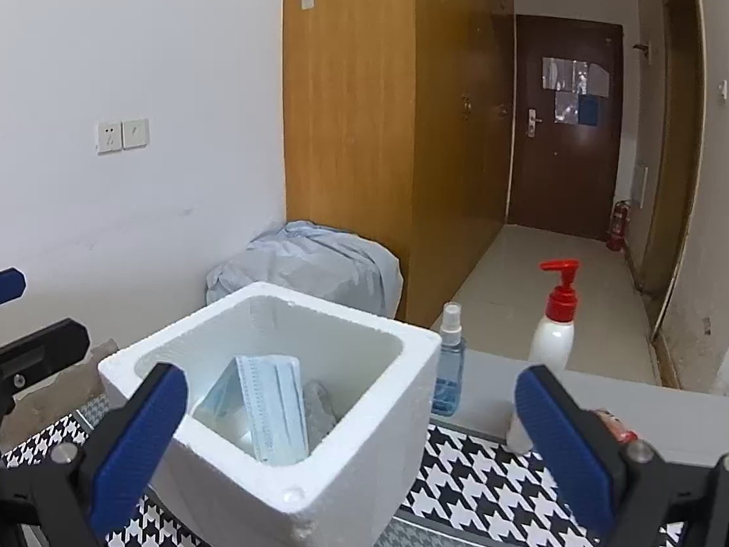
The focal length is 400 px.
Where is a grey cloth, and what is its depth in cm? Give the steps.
Location: (325, 263)
Edge pixels: (229, 259), (400, 273)
Size in the image = √((400 - 229)² + (273 - 259)²) = 172 px
Real size ≈ 63.7 cm
Distance from the camera = focal length × real size / size in the image = 400 × 63.7 / 172 = 148.1 cm
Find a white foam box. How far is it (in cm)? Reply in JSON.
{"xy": [297, 527], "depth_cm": 14.7}
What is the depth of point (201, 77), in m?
1.195
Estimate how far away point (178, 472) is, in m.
0.196
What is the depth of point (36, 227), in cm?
81.9
